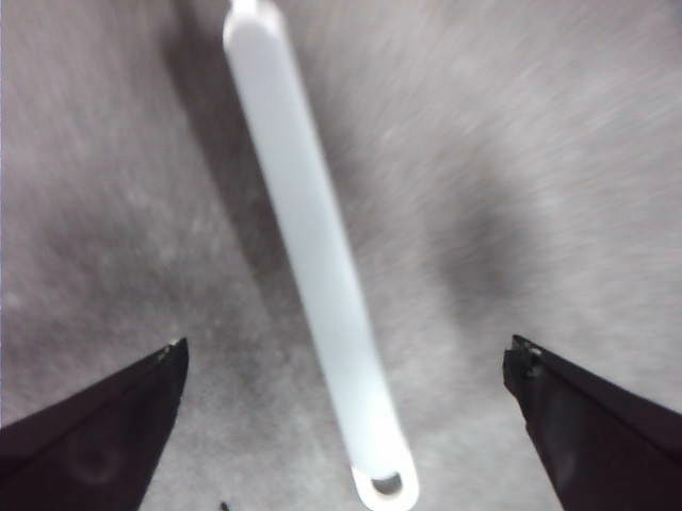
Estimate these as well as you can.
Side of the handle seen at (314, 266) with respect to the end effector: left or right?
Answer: Left
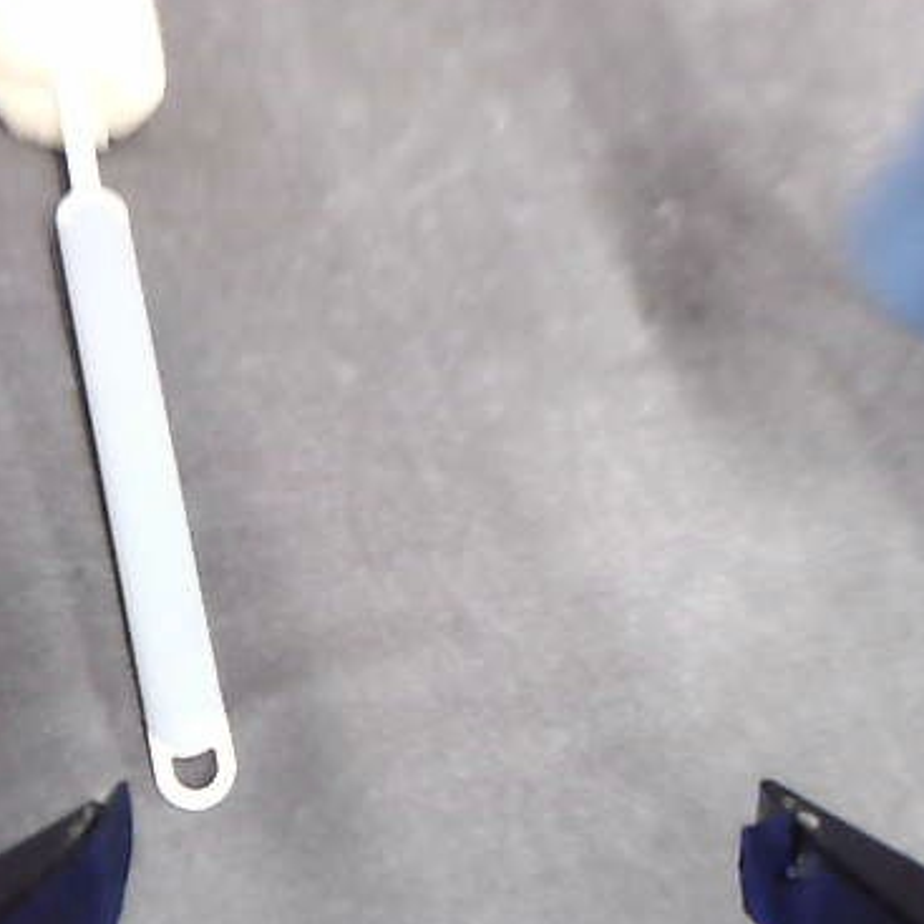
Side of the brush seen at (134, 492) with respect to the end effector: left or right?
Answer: Left
